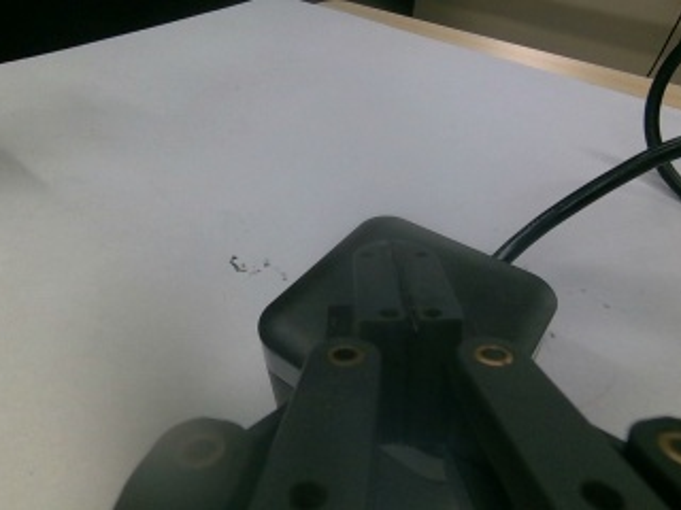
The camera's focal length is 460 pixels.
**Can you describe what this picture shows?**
A dark gripper reaches toward a black, rounded box with a black cable behind it, on a white surface.

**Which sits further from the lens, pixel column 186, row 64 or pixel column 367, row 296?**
Pixel column 186, row 64

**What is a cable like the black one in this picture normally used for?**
It is normally used to carry power or data to a device.

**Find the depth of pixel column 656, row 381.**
16.1 cm

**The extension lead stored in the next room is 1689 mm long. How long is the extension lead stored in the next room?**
The extension lead is 1689 mm long.

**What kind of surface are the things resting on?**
They are resting on a flat white surface with a few dark marks on it.

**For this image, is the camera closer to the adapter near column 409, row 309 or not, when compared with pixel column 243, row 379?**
Yes

